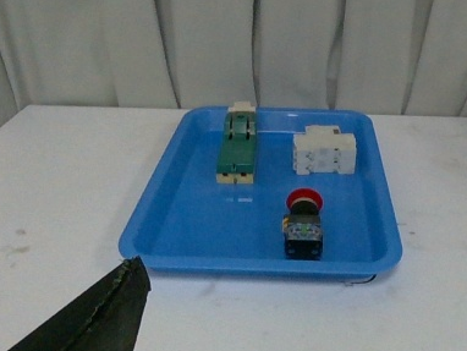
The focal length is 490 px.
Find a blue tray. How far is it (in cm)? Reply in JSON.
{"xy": [193, 224], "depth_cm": 52.0}
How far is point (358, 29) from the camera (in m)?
0.675
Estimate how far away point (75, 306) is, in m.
0.081
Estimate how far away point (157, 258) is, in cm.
43.3
